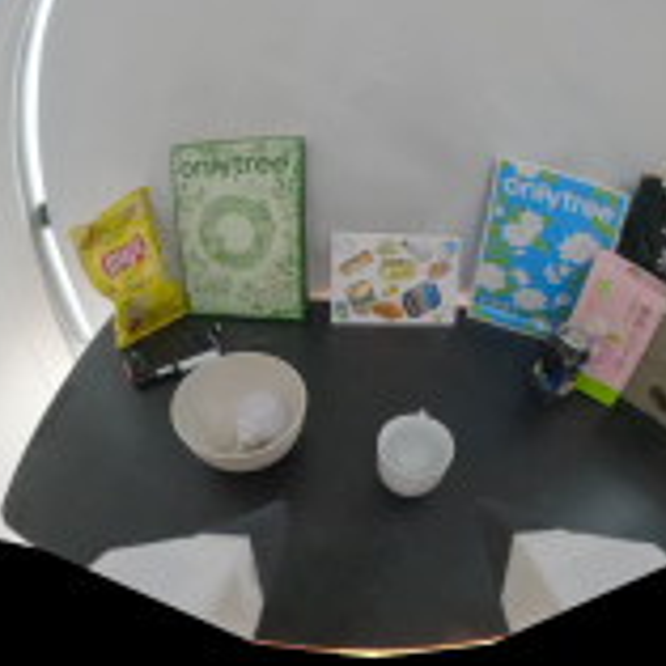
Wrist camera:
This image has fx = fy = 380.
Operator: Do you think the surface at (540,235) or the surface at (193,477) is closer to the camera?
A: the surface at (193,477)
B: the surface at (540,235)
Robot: A: the surface at (193,477)
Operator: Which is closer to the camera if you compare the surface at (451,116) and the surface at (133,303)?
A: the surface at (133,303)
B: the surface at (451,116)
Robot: B: the surface at (451,116)
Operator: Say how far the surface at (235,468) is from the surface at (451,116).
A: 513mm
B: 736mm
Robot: A: 513mm
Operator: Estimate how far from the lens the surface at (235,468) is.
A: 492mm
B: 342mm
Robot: B: 342mm
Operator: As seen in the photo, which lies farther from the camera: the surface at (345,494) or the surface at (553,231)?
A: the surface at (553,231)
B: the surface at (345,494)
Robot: A: the surface at (553,231)
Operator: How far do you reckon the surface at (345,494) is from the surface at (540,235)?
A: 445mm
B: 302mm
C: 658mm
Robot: A: 445mm
